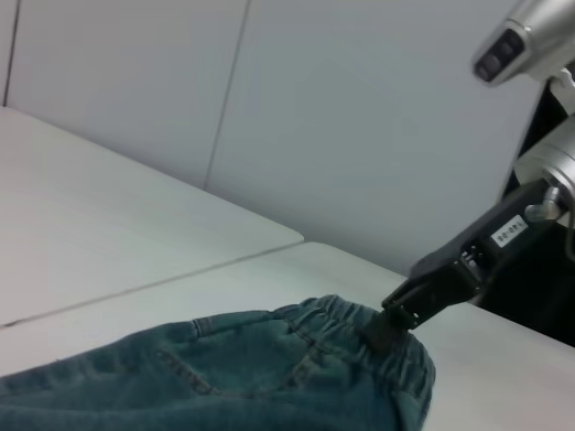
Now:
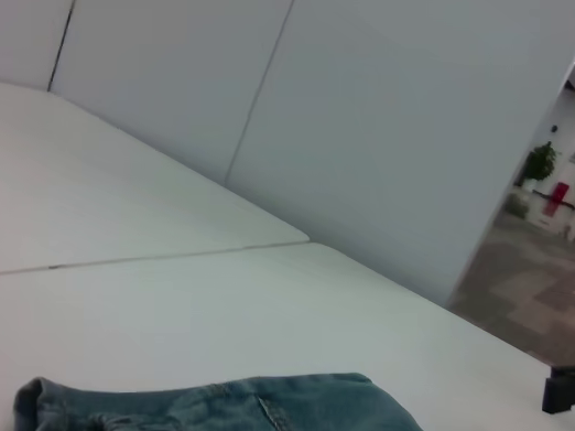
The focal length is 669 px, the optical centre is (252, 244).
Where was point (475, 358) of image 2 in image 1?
[506, 355]
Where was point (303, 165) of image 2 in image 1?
[288, 158]
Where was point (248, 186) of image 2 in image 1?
[231, 187]
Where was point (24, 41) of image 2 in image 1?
out of view
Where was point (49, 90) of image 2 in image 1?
[4, 105]
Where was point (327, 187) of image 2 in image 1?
[317, 179]
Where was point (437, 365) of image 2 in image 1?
[468, 372]
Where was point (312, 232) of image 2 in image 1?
[303, 230]
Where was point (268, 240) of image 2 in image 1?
[259, 247]
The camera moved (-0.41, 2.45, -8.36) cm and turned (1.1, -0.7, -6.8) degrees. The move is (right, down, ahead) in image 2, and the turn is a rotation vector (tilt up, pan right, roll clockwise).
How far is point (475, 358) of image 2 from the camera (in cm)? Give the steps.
Match in image 1: (506, 355)
Lens distortion: small
Corrected for the turn = (506, 355) rotated by (-1.1, 0.7, 6.8) degrees = (501, 399)
Disparity in y = 399 − 358 = 41 px
Pixels from centre = 399 − 244 = 155 px
Depth = (focal length × move down − pixels from centre × move ahead) ÷ disparity = (669 × 2.45 − 155 × (-8.36)) ÷ 41 = (1639.05 − (-1295.8)) ÷ 41 = 2934.85 ÷ 41 = 71.6 cm
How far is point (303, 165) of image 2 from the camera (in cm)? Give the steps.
Match in image 1: (288, 158)
Lens distortion: small
Corrected for the turn = (288, 158) rotated by (-1.1, 0.7, 6.8) degrees = (305, 176)
Disparity in y = 176 − 165 = 11 px
Pixels from centre = 176 − 244 = -68 px
Depth = (focal length × move down − pixels from centre × move ahead) ÷ disparity = (669 × 2.45 − (-68) × (-8.36)) ÷ 11 = (1639.05 − 568.48) ÷ 11 = 1070.57 ÷ 11 = 97.3 cm
